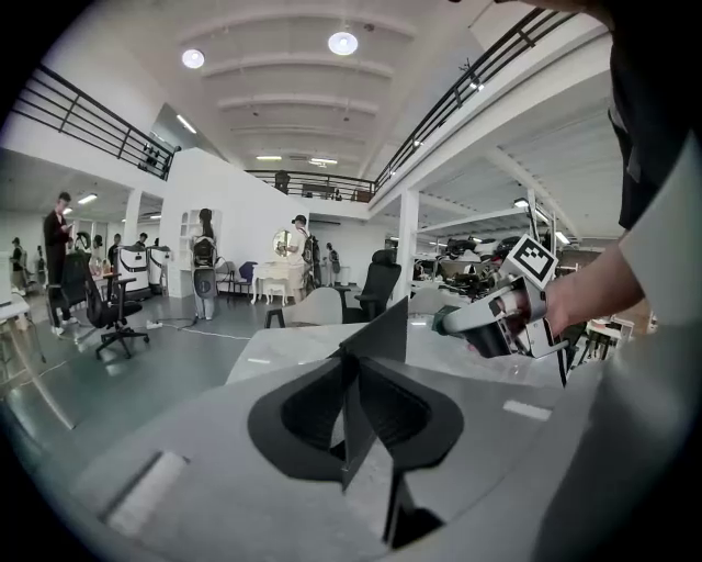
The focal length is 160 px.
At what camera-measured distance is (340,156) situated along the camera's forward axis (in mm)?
6950

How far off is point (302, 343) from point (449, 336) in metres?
0.574

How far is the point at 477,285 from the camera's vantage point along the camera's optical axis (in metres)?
1.489

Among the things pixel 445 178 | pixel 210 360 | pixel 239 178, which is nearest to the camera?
pixel 210 360

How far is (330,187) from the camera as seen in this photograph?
4.981m

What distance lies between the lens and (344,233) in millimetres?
5806

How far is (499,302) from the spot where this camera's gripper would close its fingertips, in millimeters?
191

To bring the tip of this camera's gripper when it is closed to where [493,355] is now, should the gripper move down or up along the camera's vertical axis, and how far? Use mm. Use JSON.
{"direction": "down", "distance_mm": 63}

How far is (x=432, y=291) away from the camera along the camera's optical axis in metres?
1.592

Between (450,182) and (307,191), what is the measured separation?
416.0cm

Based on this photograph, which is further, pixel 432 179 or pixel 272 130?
pixel 272 130

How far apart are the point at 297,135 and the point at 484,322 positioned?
324.00 inches

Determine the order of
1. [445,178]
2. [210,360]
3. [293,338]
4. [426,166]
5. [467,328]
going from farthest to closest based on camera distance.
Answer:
[445,178] > [426,166] > [210,360] > [293,338] > [467,328]

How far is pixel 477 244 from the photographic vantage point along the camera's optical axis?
1584 mm

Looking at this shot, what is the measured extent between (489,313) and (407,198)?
9.976 feet

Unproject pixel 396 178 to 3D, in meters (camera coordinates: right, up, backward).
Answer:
(0.888, 1.905, -2.890)

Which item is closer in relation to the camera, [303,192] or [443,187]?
[443,187]

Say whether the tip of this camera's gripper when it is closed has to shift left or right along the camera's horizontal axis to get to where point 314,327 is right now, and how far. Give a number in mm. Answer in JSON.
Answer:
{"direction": "left", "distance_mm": 148}

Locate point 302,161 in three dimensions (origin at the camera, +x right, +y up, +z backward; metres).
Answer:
(-2.383, 5.604, -7.002)

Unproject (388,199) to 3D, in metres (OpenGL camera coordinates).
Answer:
(0.874, 1.772, -3.559)

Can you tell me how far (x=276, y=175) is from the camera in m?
4.591

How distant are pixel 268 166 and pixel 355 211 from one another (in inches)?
226.93

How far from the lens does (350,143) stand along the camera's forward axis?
596.1 centimetres

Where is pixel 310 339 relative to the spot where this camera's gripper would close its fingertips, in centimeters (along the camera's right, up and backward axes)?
(-13.8, -15.5, -40.2)

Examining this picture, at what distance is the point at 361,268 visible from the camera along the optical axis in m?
6.190

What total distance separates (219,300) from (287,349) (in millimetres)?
3451

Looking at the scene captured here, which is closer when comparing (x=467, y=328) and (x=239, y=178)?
(x=467, y=328)
